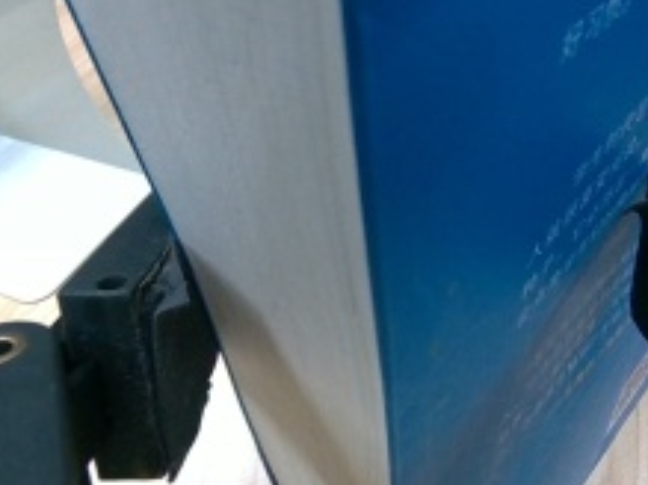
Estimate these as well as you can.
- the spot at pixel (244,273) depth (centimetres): 7.4
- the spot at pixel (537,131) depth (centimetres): 6.0
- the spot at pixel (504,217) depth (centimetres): 6.3
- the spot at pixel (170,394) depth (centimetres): 8.2
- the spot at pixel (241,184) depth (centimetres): 6.1
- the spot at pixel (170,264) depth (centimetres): 8.4
